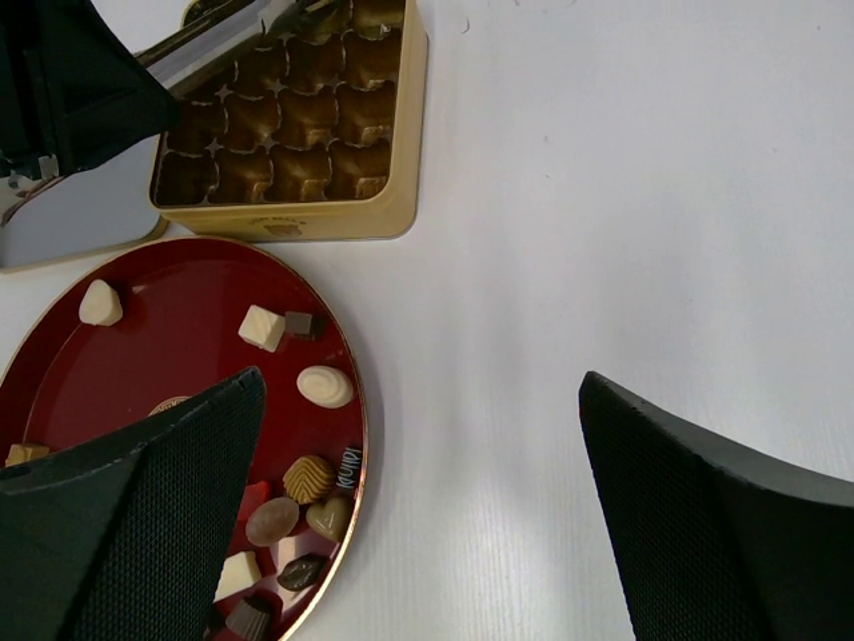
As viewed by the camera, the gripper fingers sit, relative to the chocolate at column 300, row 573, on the right.
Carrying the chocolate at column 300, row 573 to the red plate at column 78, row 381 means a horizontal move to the left in the frame.
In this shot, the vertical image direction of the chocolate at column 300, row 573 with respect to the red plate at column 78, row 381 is down.
